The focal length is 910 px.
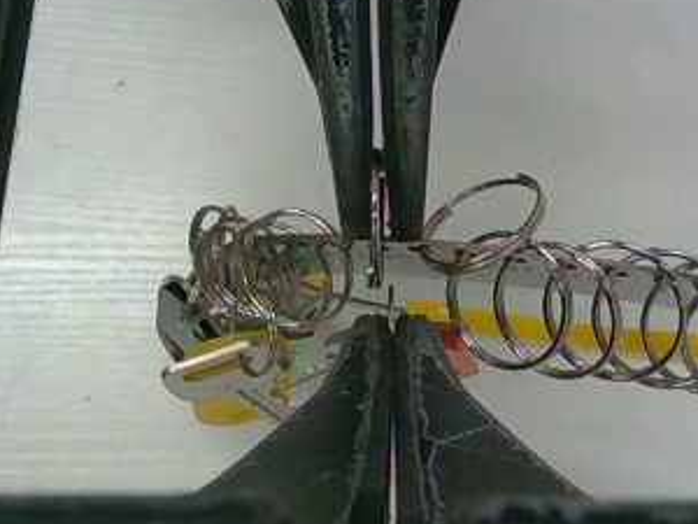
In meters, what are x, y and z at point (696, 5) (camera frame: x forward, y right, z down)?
(0.353, 0.140, -0.103)

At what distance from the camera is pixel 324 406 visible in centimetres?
10.4

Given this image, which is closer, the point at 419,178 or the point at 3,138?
the point at 419,178

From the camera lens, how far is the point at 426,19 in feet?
0.420

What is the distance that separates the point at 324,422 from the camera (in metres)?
0.098

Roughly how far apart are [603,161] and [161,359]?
17.1cm

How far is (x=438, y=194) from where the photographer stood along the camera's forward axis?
320 millimetres

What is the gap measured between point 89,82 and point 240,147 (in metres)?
0.057

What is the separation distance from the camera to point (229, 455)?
0.950ft

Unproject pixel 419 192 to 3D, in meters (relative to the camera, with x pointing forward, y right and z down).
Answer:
(0.141, 0.011, -0.011)

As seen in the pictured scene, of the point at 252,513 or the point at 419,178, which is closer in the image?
the point at 252,513

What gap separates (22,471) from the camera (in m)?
0.283

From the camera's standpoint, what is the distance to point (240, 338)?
18.3cm

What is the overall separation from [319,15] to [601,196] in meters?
0.219

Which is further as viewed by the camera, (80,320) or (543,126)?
(543,126)

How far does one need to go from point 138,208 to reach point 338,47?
0.192 m

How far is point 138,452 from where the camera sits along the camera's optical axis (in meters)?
0.287
